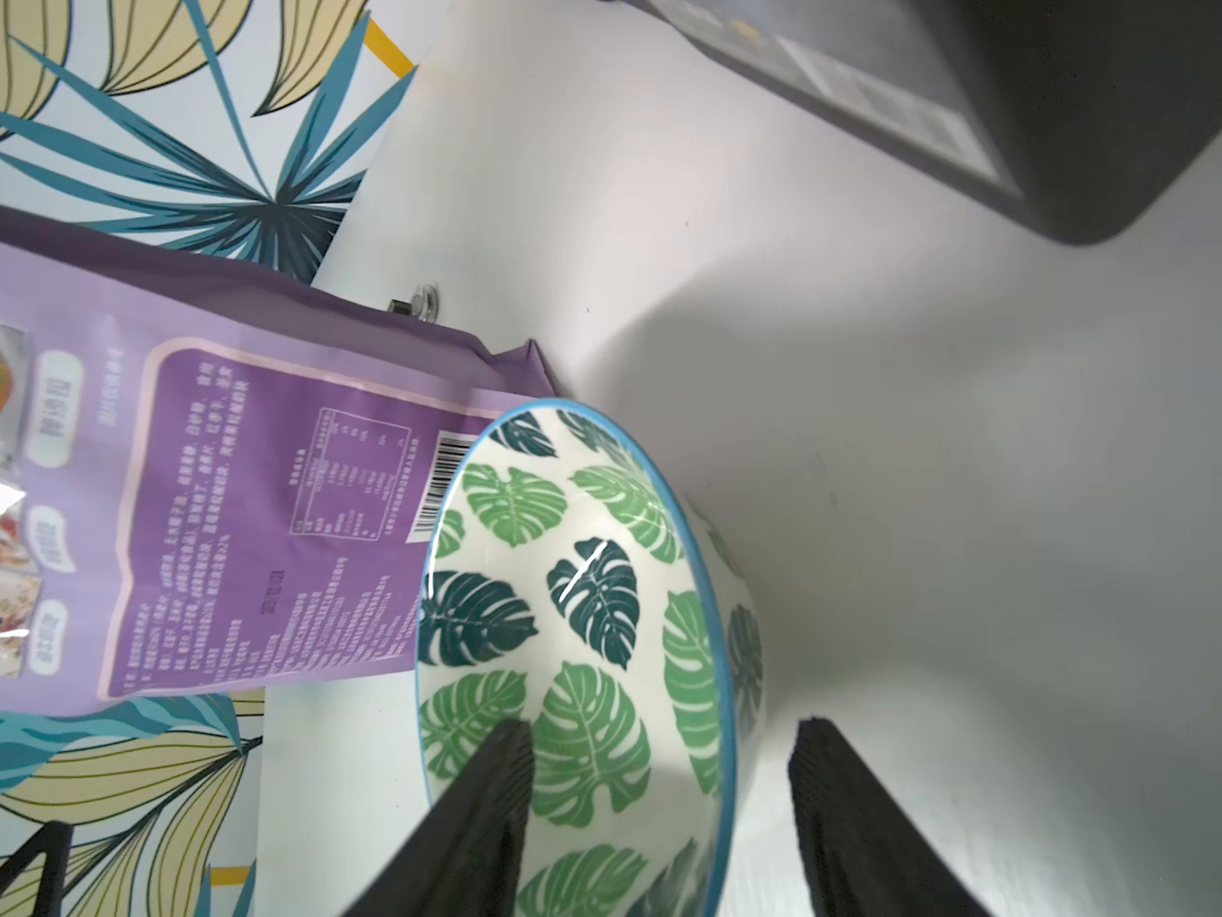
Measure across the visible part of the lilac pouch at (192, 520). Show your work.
Real size ≈ 15.5 cm
Edges: (153, 693), (252, 265)
Size in the image = sqrt((252 - 153)^2 + (693 - 265)^2) = 439 px
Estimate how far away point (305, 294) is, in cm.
17.1
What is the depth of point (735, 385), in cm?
15.2
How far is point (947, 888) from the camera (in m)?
0.059
